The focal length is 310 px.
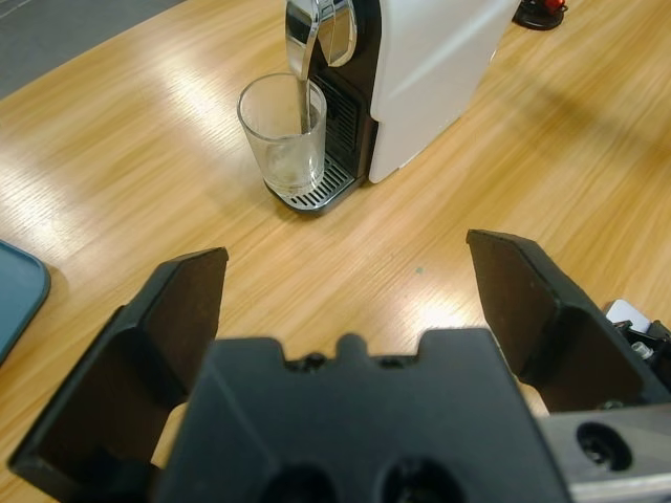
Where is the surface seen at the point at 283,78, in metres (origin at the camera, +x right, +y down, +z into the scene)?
(-0.051, -0.166, 0.267)

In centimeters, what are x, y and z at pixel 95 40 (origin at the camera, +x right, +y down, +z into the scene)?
(-121.2, -113.8, 148.0)

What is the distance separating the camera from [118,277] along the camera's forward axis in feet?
1.01

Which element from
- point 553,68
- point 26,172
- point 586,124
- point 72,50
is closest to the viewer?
point 26,172

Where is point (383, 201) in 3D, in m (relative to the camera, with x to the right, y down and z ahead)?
(0.047, -0.081, 0.358)

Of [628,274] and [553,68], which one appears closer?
[628,274]

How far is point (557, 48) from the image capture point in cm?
47.0

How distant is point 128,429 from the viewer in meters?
0.07

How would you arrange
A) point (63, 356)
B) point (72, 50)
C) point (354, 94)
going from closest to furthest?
point (354, 94)
point (63, 356)
point (72, 50)

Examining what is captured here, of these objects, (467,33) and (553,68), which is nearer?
(467,33)

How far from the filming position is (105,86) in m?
0.39

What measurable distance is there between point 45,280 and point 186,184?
162mm

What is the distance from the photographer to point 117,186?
343 millimetres

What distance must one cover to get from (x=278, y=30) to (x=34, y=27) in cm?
205.5

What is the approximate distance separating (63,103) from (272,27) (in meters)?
0.29

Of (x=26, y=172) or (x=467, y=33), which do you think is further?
(x=26, y=172)

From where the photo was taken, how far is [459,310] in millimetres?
319

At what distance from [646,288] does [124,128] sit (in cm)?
62.9

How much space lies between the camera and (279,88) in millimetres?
277

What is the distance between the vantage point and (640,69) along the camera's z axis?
0.47 metres

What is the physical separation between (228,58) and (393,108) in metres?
0.30

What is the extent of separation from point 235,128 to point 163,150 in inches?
3.43

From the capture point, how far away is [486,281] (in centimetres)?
11.0
